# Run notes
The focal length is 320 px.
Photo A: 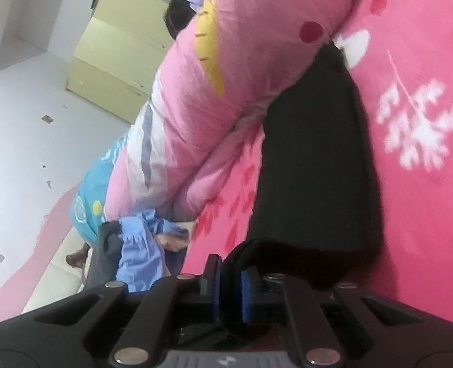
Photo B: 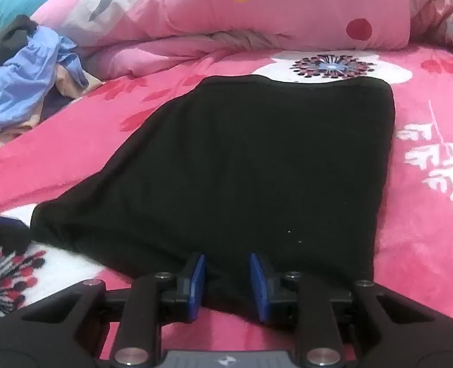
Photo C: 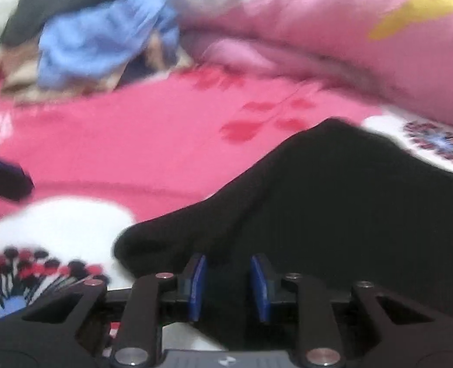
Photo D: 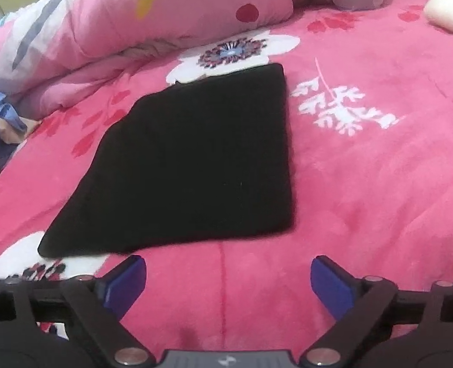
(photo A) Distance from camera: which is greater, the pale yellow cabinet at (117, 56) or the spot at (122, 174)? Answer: the pale yellow cabinet at (117, 56)
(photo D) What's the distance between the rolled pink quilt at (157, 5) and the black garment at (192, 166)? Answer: 40.9 centimeters
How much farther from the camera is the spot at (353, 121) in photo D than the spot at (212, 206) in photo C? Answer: 9.9 centimeters
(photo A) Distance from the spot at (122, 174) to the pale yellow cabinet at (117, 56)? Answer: 176.1 centimeters
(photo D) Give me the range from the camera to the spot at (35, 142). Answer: 56.3 centimeters
